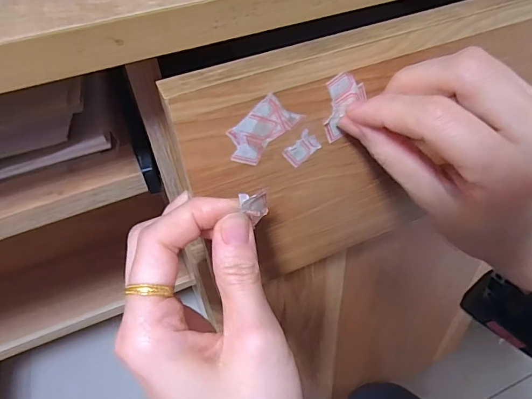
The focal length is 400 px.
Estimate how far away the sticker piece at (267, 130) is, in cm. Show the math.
Edge pixels: (282, 105), (231, 159)
Actual size ≈ 3.5 cm
Size in the image = √((282 - 231)² + (159 - 105)²) = 74 px
Distance from the camera = focal length · actual size / size in the image = 400 · 3.5 / 74 = 18.9 cm
